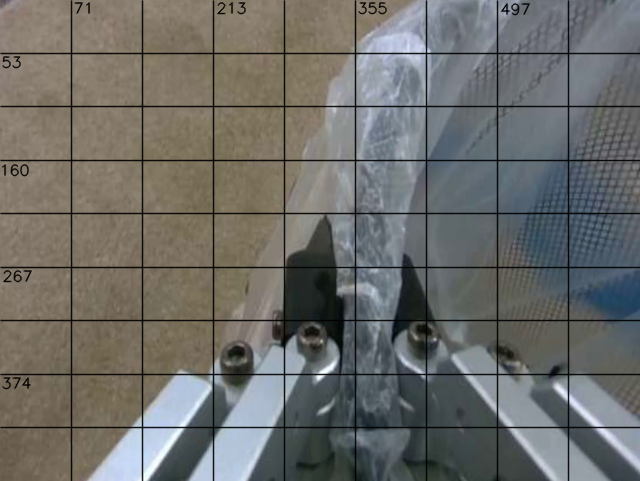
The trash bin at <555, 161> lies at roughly 18.8 cm from the camera.
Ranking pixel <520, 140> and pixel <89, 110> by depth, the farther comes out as pixel <89, 110>.
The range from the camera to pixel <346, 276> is 10.3 cm.
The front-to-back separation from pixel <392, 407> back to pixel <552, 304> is 12.9 cm.
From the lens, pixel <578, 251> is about 20.6 cm away.
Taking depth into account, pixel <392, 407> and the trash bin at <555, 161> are 14.7 cm apart.
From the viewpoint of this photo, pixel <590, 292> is 21.1 cm away.
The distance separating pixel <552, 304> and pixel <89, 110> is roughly 45.4 cm.
